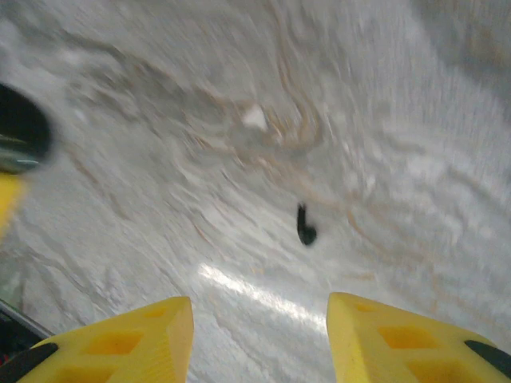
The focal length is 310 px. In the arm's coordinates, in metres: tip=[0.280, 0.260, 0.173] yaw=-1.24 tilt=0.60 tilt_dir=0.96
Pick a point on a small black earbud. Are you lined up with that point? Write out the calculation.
Small black earbud: at (307, 233)
Where the gripper would land if lowered straight down: (335, 240)
Offset right in the image ≈ -0.021 m
Offset up in the image ≈ 0.005 m
Image right, in the arm's axes = (cos(yaw), sin(yaw)) = (cos(-1.24), sin(-1.24)) = (0.325, -0.946)
Image up, in the arm's axes = (-sin(yaw), cos(yaw)) = (0.946, 0.325)
Move = offset right * image right + offset up * image up = -0.021 * (0.325, -0.946) + 0.005 * (0.946, 0.325) = (-0.002, 0.021) m
Target = tip + move = (0.280, 0.260) + (-0.002, 0.021) = (0.278, 0.281) m
Length of the move = sqrt((-0.002)^2 + 0.021^2) = 0.021 m
Lined up (within 0.02 m)? 0.021 >= 0.02, so no
